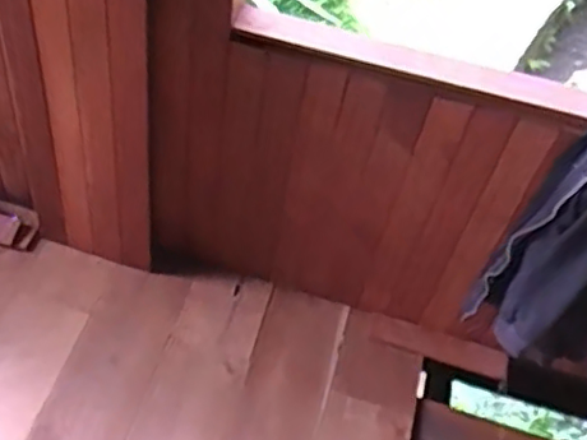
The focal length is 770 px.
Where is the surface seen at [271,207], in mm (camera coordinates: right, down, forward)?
(-43, -25, 1470)

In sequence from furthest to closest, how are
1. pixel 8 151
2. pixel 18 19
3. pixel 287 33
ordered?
pixel 8 151 > pixel 18 19 > pixel 287 33

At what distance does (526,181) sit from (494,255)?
143 mm

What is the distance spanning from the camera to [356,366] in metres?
1.536

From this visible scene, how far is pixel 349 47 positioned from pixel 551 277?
0.497 metres

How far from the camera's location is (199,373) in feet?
4.896

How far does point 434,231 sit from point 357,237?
0.158 meters

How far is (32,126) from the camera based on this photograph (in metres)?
1.508

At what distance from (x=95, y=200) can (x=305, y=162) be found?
0.448 meters

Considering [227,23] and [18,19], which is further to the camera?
[18,19]

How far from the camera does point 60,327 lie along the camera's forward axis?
146.8 centimetres

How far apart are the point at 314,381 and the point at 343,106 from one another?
0.569 metres

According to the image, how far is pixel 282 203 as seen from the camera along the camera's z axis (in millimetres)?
1455

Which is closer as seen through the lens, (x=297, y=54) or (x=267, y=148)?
(x=297, y=54)

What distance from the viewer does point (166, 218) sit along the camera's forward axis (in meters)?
1.525

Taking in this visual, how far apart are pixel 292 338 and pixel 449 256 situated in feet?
1.196

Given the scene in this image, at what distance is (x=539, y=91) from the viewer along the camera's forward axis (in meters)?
1.168

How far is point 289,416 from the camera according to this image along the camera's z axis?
1.472 m

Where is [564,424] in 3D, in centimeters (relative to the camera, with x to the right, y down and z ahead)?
(79.8, 60.1, 235.4)

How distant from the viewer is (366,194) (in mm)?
1374

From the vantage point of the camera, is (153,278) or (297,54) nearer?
(297,54)

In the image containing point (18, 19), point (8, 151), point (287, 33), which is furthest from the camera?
point (8, 151)

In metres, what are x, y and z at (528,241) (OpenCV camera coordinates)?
(0.375, 0.034, 1.255)
